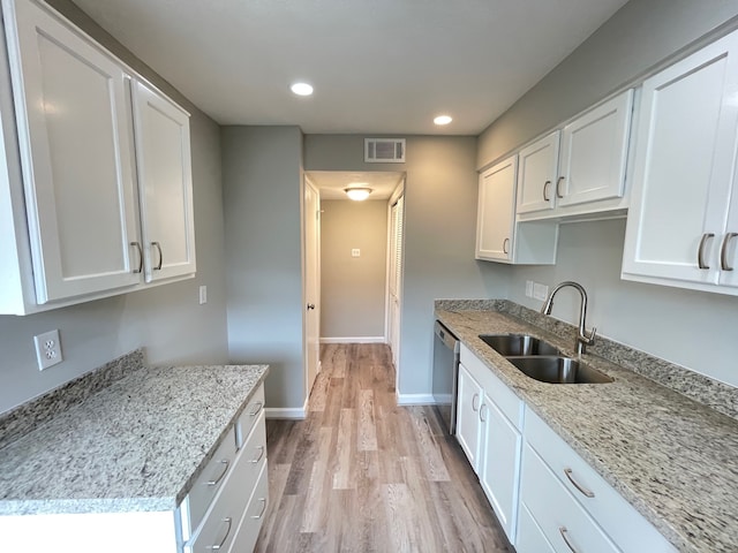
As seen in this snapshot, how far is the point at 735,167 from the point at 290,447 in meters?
2.79

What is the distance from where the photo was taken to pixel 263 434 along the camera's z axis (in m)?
1.63

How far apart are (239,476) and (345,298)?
3.58m

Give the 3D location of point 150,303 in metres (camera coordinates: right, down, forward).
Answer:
(-1.20, 0.15, 1.72)

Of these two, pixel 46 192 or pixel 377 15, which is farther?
pixel 377 15

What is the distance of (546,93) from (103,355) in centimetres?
262

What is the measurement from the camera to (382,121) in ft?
7.98

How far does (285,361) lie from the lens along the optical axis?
2.76m

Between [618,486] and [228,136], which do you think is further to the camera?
[228,136]

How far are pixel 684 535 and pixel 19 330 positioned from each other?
6.37 ft

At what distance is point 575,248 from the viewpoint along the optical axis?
2000 millimetres

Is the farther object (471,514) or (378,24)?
(471,514)

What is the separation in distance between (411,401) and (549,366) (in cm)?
153

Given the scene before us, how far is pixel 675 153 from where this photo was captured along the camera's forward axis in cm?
105

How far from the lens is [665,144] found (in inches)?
42.6

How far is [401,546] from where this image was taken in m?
1.64

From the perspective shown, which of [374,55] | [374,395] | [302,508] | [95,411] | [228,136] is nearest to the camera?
[95,411]

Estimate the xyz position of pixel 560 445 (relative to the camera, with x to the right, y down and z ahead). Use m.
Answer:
(0.69, 0.61, 1.13)

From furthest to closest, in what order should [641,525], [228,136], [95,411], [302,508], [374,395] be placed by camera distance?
[374,395] > [228,136] > [302,508] > [95,411] > [641,525]

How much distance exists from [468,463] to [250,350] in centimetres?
196

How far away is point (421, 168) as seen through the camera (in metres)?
2.78

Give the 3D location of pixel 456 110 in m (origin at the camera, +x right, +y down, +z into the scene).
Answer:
(0.62, -1.19, 2.22)

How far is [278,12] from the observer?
50.3 inches
